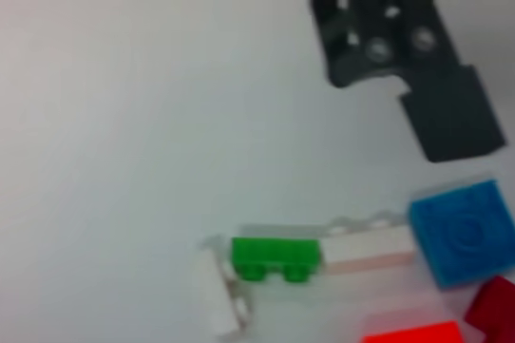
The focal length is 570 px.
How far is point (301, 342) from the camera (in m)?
0.211
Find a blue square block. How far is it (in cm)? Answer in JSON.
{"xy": [464, 228], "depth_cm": 20.7}
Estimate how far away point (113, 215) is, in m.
0.232
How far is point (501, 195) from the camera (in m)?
0.209
